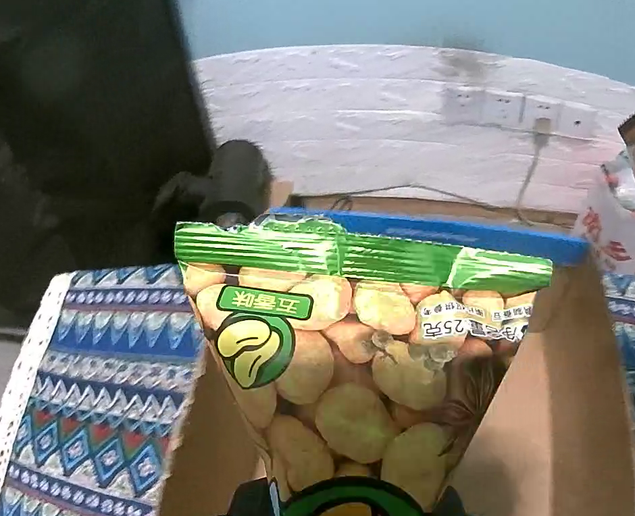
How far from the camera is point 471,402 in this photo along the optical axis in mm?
72

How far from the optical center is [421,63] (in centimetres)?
74.1

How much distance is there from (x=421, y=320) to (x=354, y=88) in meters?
0.815

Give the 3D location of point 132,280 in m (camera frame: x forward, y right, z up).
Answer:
(0.404, -0.193, -0.017)

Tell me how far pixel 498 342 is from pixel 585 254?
0.219 meters

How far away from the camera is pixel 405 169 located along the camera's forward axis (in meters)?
0.928

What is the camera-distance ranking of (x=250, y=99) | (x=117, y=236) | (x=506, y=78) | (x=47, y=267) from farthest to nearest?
(x=250, y=99), (x=506, y=78), (x=117, y=236), (x=47, y=267)

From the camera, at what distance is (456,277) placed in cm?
8.0

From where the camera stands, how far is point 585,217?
2.590 feet

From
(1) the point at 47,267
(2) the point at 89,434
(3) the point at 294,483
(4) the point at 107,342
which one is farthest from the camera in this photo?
(1) the point at 47,267

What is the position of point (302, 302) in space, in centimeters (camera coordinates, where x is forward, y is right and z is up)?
(8.1, -0.3, -0.9)

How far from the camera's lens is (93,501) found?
262 mm

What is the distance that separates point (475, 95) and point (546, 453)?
72.4cm

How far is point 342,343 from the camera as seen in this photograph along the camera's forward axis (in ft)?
0.249

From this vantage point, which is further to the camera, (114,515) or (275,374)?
(114,515)

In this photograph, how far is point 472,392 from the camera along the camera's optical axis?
0.238 feet

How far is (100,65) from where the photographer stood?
20.33 inches

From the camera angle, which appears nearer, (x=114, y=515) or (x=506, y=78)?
(x=114, y=515)

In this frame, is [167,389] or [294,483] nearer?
[294,483]

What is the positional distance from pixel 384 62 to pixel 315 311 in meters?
0.795

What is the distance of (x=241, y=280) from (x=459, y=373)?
4.7 cm

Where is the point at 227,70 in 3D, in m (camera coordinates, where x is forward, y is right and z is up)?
(0.803, -0.190, 0.403)

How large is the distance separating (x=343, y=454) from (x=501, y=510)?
23.4cm
